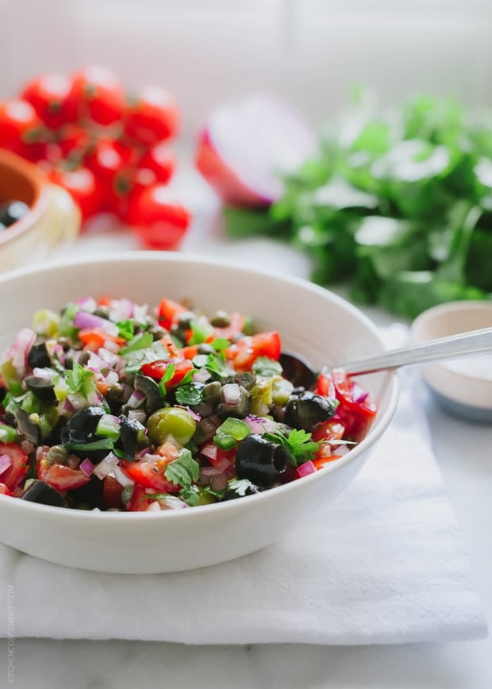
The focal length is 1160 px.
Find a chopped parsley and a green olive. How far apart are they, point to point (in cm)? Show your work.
Chopped parsley: at (295, 444), depth ≈ 47.0 cm
Green olive: at (171, 425), depth ≈ 46.6 cm
Offset across the image ≈ 5.1 cm
Depth offset = 47.0 − 46.6 = 0.4 cm
Distance = √(offset across the image² + depth offset²) = √(5.1² + 0.4²) = 5.1 cm
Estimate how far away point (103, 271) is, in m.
0.568
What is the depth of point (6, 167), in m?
0.666
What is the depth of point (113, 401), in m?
0.483
